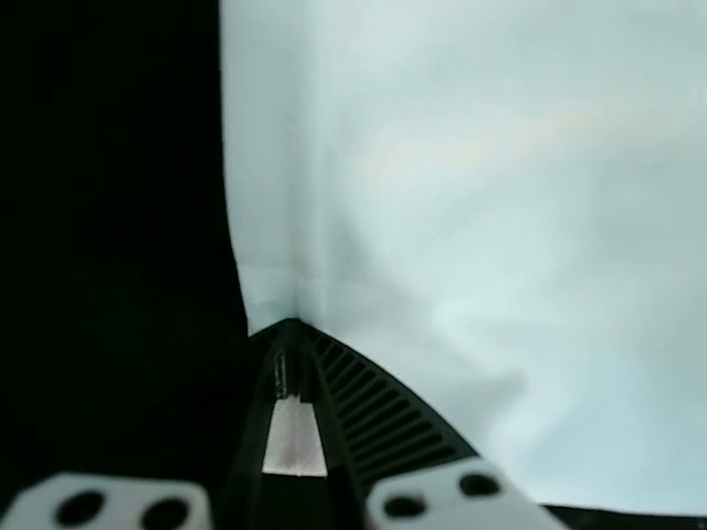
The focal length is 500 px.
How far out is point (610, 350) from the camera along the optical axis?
169 millimetres

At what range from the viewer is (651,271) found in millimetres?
162

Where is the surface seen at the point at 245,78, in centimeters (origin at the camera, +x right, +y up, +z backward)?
(-2.8, 4.8, -13.2)

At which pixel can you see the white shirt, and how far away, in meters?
(464, 166), 0.149 meters

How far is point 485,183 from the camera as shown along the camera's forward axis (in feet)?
0.50

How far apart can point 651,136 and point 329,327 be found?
11.3 cm

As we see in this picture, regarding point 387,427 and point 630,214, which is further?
point 630,214

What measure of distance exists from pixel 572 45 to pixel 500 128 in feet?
0.09

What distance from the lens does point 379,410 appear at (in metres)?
0.10

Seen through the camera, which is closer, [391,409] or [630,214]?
[391,409]

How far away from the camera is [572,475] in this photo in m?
0.18

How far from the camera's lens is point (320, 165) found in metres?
0.14

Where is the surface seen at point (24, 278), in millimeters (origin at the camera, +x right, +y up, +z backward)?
(-90, -4, -137)

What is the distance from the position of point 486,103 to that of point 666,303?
90 millimetres

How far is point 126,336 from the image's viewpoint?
14.2 centimetres

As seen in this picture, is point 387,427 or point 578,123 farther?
point 578,123

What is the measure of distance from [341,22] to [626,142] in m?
0.09

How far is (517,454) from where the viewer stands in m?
0.18
